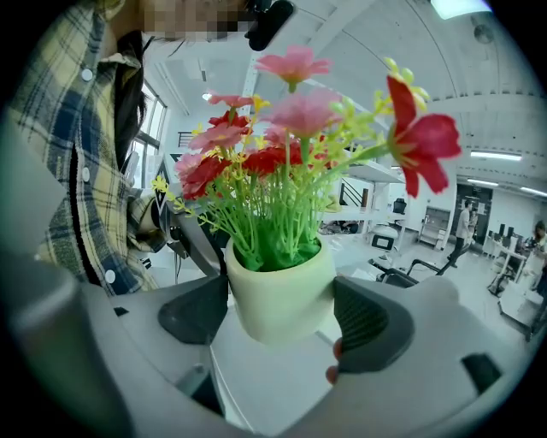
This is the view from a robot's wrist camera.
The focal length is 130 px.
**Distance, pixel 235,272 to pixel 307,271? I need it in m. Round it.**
~0.04 meters

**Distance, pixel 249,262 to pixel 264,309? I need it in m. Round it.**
~0.03 meters

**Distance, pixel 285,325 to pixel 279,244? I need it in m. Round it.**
~0.06 meters

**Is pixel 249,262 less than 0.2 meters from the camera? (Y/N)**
Y

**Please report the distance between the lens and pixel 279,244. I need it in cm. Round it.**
~8 centimeters

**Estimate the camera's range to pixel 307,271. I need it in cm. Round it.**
~7 centimeters

